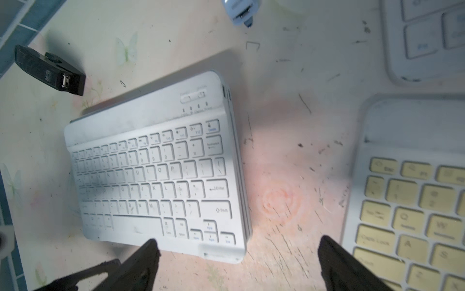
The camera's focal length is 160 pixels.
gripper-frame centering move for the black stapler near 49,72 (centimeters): 24.5 left / 7.8 up
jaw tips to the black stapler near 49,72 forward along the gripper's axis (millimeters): 170
